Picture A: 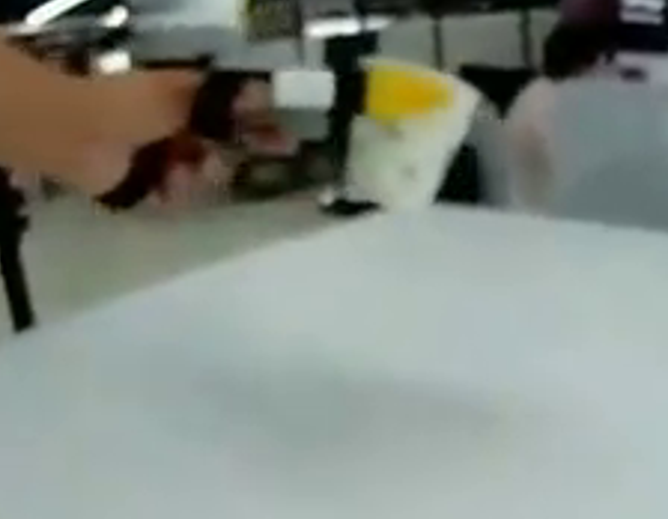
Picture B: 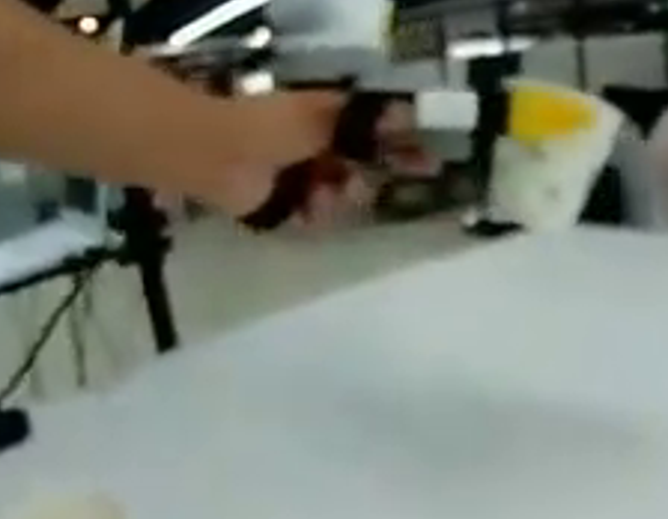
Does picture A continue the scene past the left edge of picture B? no
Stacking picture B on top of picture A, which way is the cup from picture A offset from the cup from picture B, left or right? left
